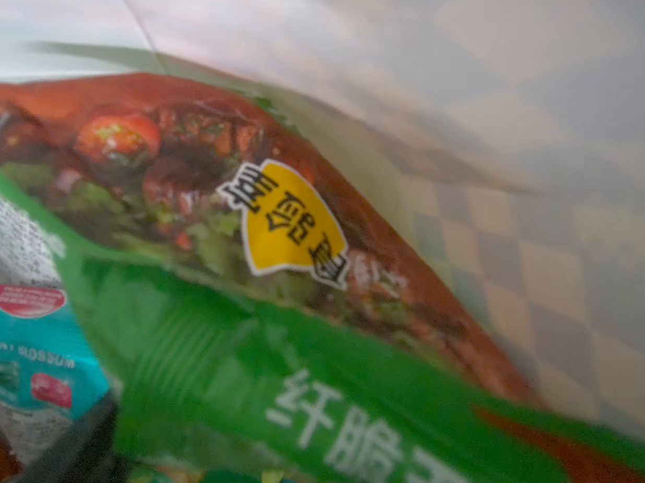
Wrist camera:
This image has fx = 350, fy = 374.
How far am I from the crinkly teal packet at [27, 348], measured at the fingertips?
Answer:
0.097 metres
